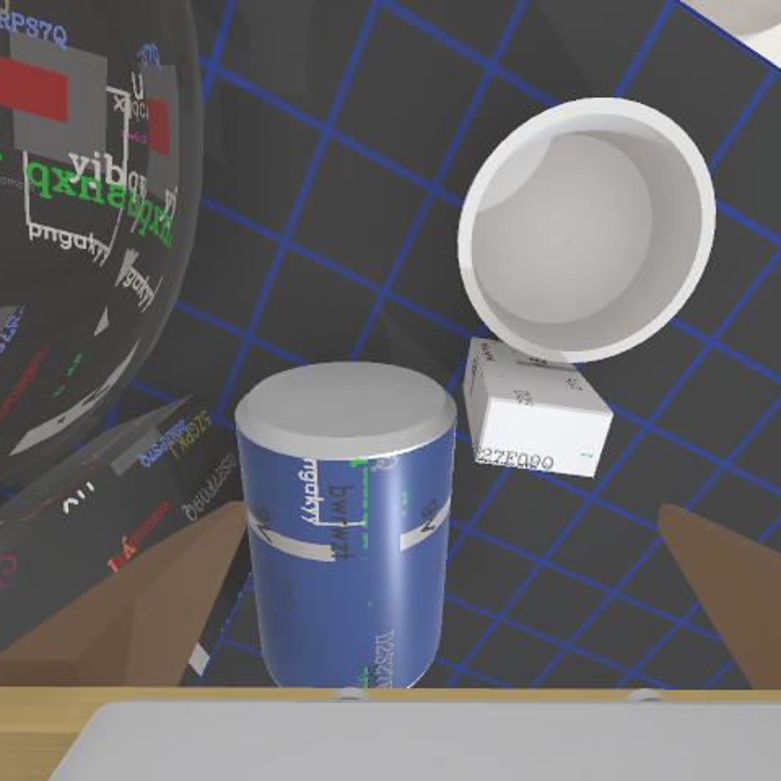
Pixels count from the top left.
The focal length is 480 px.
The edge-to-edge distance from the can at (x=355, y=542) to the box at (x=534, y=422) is 5 mm.
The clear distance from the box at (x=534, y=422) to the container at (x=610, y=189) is 5 mm.
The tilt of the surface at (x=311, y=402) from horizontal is 90 degrees.
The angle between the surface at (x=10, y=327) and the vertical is 43 degrees.
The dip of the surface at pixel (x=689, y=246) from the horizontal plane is 88 degrees.
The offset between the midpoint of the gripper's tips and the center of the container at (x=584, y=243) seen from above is 73 mm.
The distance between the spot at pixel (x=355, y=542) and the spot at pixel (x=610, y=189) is 144 mm.
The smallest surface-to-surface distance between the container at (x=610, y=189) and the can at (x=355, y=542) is 27 mm.
